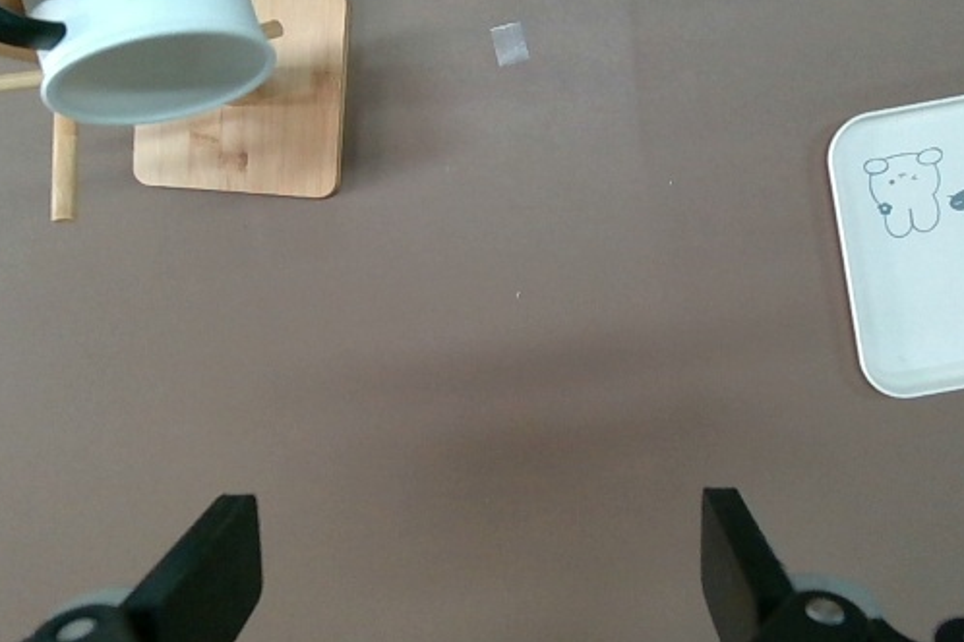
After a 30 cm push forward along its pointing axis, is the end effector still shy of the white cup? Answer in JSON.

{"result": false}

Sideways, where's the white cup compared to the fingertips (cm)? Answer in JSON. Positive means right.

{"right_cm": -14.4}

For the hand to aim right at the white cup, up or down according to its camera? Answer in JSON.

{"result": "up"}

